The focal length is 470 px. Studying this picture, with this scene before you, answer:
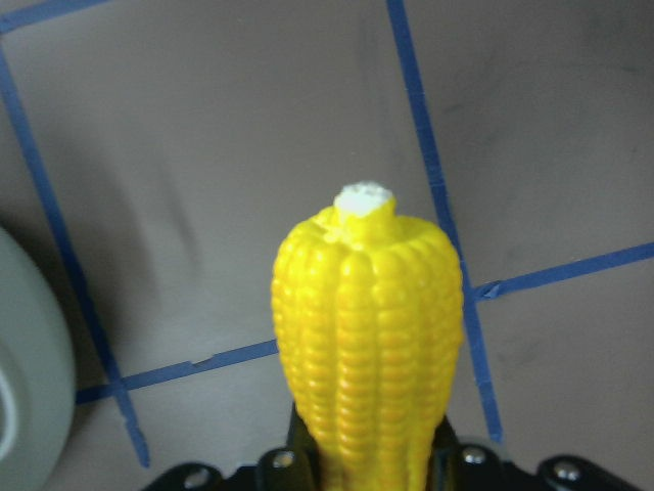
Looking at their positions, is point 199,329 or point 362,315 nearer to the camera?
point 362,315

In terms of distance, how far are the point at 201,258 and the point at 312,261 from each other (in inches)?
8.50

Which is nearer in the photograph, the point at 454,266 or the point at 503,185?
the point at 454,266

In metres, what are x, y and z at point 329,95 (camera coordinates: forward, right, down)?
(0.291, 0.001, -0.093)

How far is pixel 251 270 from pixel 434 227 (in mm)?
208

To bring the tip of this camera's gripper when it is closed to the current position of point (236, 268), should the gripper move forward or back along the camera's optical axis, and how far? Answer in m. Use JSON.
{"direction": "forward", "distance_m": 0.151}

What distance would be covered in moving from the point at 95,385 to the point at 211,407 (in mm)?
80

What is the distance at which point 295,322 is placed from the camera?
0.372 feet

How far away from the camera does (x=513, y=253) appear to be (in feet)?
1.01

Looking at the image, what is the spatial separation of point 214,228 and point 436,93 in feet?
0.54

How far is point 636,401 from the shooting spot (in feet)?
1.07

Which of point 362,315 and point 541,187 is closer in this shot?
point 362,315

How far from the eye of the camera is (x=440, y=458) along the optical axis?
0.394 feet

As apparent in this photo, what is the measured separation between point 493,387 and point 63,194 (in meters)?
0.31

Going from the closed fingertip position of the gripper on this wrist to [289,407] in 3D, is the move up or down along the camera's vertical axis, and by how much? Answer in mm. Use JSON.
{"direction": "down", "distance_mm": 53}

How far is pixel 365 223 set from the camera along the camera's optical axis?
0.11m

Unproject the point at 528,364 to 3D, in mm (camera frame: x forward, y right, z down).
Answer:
(320, 135, 79)

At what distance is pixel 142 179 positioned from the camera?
0.30 meters

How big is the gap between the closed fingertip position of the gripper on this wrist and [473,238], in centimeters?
17.9

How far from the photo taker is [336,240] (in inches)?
4.37

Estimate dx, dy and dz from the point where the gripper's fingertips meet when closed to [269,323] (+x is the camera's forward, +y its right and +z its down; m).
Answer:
(0.158, -0.052, -0.007)

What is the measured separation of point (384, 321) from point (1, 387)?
21.7 centimetres

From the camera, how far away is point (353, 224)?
0.11 meters

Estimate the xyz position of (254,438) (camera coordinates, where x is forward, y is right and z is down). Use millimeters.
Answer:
(333, -52, 134)

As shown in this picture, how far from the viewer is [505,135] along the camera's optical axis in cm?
29.5
